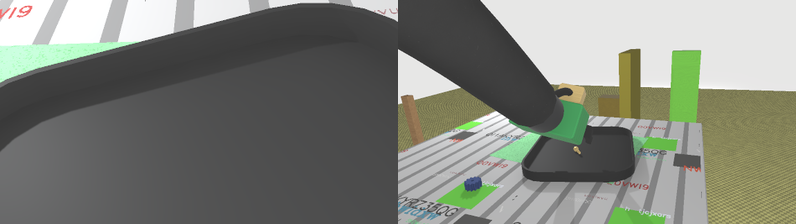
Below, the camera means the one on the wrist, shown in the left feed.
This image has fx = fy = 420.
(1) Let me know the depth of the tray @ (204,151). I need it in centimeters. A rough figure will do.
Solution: 19 centimeters
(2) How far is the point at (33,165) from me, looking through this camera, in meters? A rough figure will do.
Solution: 0.20 meters
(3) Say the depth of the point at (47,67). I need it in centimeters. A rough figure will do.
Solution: 22 centimeters
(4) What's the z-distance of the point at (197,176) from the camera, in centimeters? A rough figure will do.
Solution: 18 centimeters
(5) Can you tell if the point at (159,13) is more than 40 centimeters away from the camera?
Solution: No
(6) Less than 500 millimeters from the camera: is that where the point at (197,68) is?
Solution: Yes
